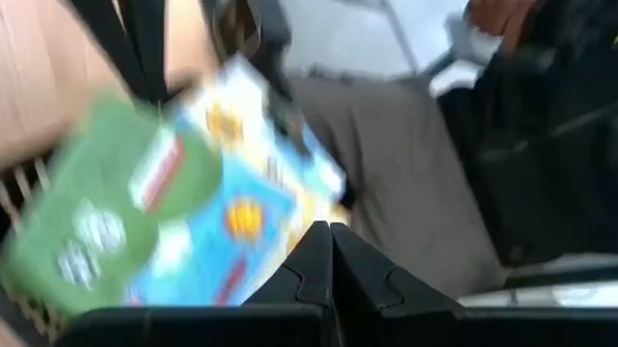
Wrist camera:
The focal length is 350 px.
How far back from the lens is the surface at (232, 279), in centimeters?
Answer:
11.8cm
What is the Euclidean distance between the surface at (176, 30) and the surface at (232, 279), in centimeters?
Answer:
19.2cm
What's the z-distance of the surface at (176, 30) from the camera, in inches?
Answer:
9.4in
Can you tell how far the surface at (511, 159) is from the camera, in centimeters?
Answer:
63.5cm
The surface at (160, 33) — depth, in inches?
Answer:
5.0in
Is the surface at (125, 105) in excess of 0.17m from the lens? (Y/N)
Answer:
N
